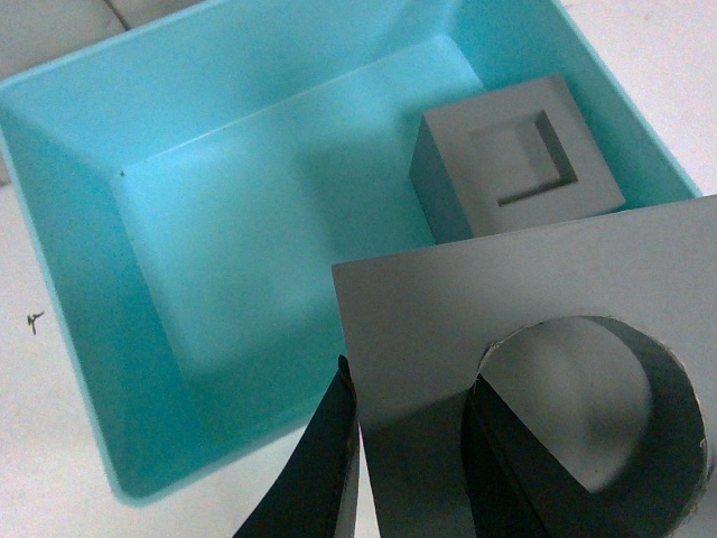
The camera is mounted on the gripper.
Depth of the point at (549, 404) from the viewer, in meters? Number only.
0.103
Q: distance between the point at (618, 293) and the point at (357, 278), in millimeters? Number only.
55
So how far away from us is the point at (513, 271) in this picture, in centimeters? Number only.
9.5
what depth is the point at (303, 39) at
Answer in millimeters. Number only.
303
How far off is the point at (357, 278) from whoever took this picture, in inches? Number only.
3.7
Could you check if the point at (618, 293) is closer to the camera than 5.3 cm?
no
